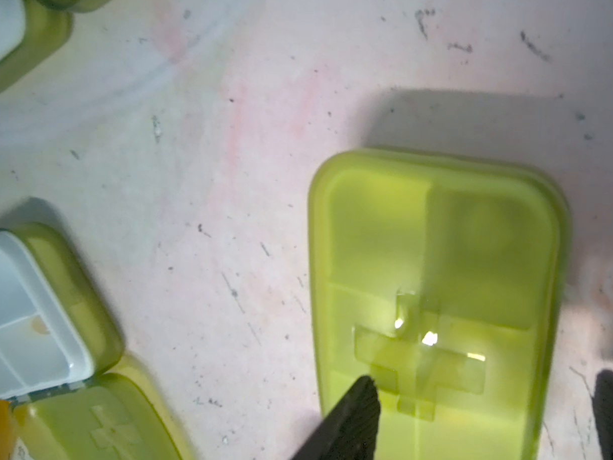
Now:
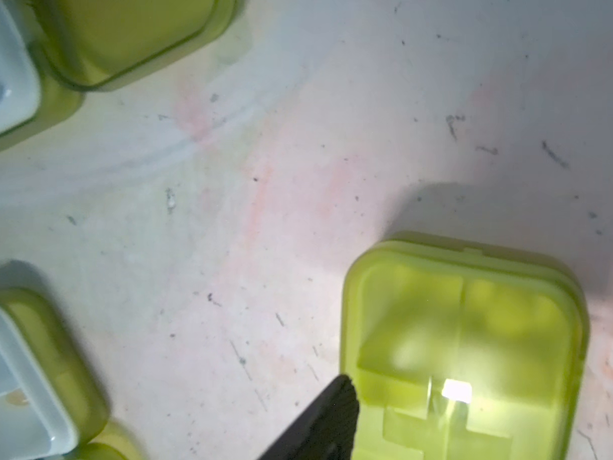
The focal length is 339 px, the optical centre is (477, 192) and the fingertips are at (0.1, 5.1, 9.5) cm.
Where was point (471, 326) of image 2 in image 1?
[439, 239]
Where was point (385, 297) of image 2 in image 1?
[353, 208]
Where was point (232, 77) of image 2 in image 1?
out of view
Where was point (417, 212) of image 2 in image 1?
[391, 126]
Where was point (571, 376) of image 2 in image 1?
[550, 291]
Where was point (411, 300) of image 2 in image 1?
[378, 209]
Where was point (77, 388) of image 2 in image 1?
[92, 319]
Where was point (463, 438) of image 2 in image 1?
[434, 359]
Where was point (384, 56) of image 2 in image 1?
out of view
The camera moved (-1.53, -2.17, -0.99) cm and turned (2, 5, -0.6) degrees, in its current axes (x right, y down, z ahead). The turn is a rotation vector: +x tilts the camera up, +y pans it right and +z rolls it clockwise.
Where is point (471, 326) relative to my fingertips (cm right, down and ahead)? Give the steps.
In image 1: (439, 239)
Lens distortion: small, but non-square pixels can throw off triangulation
Depth ~ 9.6 cm
Right of the camera ~ -0.2 cm
Down from the camera ~ 3.5 cm
From the fingertips = (right, down, depth) - fingertips = (-0.2, 3.5, 9.6) - (0.1, 5.1, 9.5) = (-0.3, -1.6, 0.1) cm
Would the fingertips close on that exact spot? maybe
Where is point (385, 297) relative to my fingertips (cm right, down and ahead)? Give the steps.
In image 1: (353, 208)
Lens distortion: small, but non-square pixels can throw off triangulation
Depth ~ 9.9 cm
Right of the camera ~ -2.7 cm
Down from the camera ~ 2.9 cm
From the fingertips = (right, down, depth) - fingertips = (-2.7, 2.9, 9.9) - (0.1, 5.1, 9.5) = (-2.8, -2.2, 0.4) cm
Would the fingertips close on that exact spot? maybe
